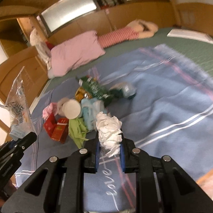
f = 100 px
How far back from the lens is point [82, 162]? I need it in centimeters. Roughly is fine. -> ~7 centimeters
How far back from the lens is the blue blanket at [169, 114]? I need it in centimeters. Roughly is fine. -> ~22 centimeters
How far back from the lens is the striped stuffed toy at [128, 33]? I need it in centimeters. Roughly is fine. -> ~80 centimeters
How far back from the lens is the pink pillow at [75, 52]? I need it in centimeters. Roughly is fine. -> ~76 centimeters
